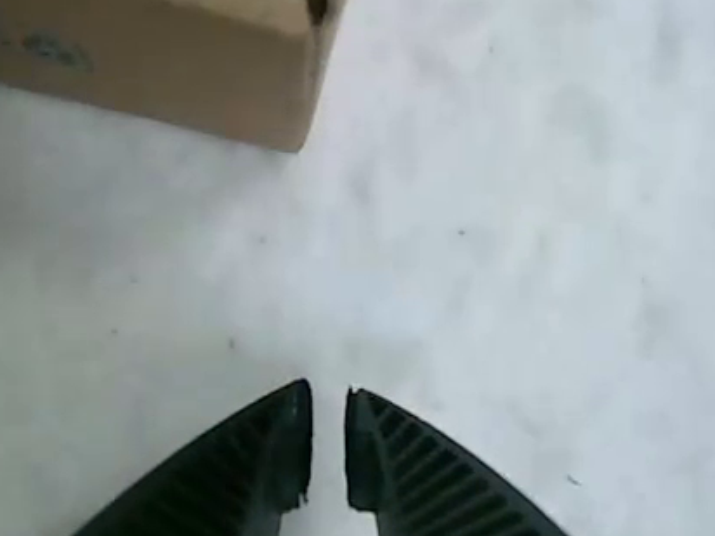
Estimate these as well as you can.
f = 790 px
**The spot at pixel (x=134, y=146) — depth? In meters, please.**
About 0.196 meters.

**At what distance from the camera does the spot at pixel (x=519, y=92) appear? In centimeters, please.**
It's roughly 21.0 centimeters from the lens.

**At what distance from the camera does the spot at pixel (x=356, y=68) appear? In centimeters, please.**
I'd estimate 20.5 centimeters.

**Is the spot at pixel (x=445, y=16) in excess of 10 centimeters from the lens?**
yes

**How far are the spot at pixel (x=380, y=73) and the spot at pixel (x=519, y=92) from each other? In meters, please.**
I get 0.037 meters.

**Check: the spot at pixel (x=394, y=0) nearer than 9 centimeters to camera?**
no

